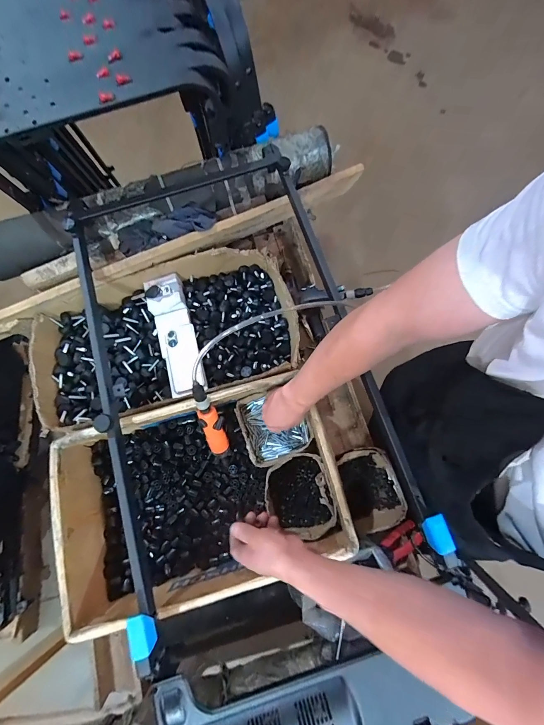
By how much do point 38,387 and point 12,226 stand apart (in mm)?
384

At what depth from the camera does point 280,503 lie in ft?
2.298

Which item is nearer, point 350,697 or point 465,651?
point 465,651

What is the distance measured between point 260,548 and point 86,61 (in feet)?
3.121

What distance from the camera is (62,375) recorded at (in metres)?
0.756

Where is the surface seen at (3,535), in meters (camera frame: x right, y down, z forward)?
(-1.039, 0.668, 1.219)

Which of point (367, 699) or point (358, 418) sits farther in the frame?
point (358, 418)

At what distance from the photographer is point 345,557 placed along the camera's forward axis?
21.48 inches

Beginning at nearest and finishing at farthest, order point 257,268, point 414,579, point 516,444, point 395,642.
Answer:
point 516,444 → point 395,642 → point 414,579 → point 257,268

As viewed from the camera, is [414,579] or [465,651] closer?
[465,651]

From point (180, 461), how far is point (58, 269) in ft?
1.840

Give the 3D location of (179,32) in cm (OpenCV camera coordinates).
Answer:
(-18.3, -65.5, 62.5)

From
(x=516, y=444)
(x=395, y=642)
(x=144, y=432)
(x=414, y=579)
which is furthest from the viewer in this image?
(x=144, y=432)

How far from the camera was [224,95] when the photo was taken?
710 millimetres

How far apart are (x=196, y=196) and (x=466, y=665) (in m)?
0.908

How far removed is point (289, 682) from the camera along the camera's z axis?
46.5cm

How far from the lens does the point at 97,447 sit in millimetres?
715

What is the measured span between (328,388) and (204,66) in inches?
25.36

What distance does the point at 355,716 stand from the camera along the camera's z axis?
0.444 meters

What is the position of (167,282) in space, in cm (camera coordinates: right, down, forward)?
(-25.1, -19.3, 75.9)

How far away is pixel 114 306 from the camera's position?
0.842 m

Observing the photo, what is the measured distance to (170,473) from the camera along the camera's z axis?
723mm

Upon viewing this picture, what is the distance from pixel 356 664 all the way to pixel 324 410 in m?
0.491
